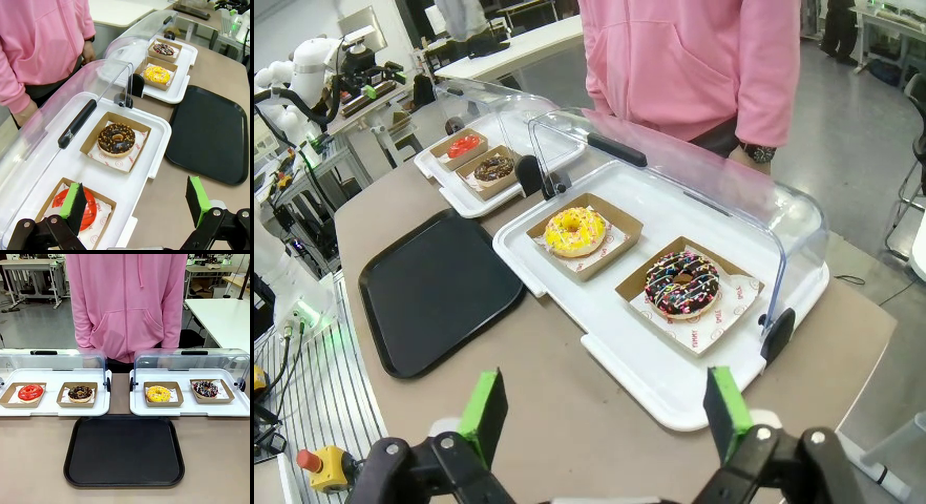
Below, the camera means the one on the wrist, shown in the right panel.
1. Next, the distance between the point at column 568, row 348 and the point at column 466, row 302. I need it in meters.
about 0.196 m
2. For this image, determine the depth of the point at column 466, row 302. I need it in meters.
about 0.562 m
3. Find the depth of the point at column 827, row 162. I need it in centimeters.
about 180.9 cm
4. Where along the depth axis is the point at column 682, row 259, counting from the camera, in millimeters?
about 467 mm
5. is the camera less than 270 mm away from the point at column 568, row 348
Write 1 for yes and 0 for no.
0
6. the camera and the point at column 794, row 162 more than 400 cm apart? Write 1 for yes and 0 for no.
0
